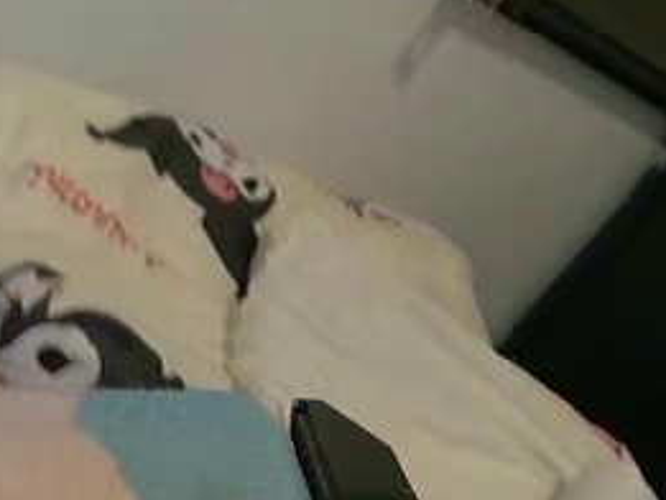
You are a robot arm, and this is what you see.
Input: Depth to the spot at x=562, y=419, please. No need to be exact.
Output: 962 millimetres
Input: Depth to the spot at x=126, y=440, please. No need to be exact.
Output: 85 millimetres
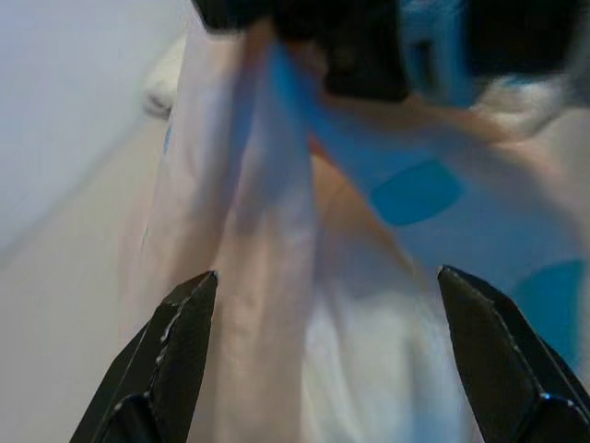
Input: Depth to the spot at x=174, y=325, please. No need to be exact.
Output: 81 millimetres
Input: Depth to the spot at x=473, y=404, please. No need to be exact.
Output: 91 millimetres
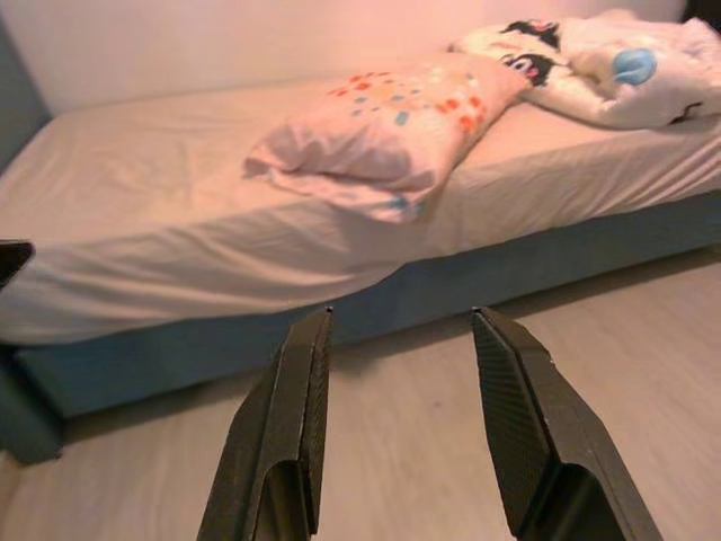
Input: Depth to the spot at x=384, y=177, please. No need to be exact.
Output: 825 millimetres
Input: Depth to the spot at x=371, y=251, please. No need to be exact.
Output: 895 millimetres
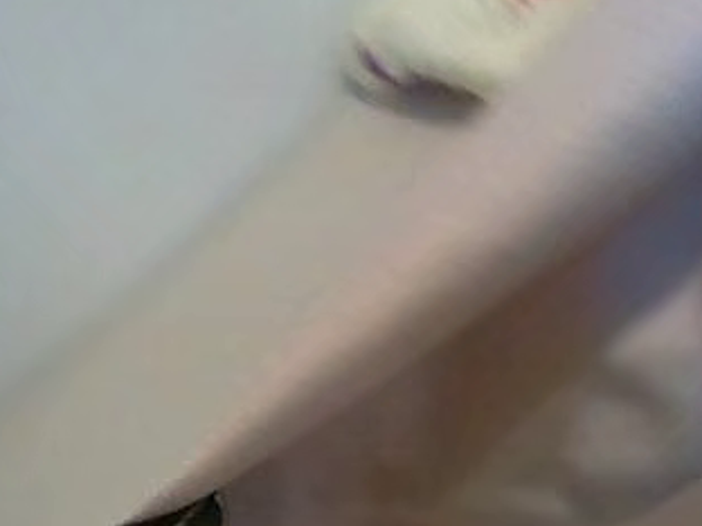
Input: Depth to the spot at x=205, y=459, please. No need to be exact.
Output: 100 millimetres
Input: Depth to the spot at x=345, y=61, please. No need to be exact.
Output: 962 millimetres
